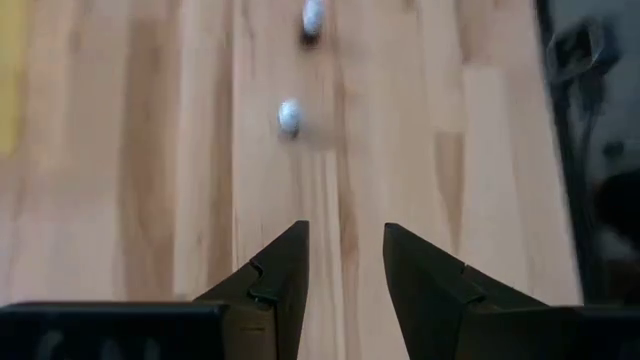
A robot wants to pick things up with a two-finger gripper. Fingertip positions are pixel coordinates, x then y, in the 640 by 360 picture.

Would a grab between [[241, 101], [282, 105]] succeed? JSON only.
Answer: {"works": false, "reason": "finger_hits_object"}

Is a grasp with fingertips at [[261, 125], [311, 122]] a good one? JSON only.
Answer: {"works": true}

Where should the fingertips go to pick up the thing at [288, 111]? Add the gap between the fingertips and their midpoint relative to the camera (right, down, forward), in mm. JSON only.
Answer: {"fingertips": [[267, 125], [306, 127]], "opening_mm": 32, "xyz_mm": [-29, -47, 268]}

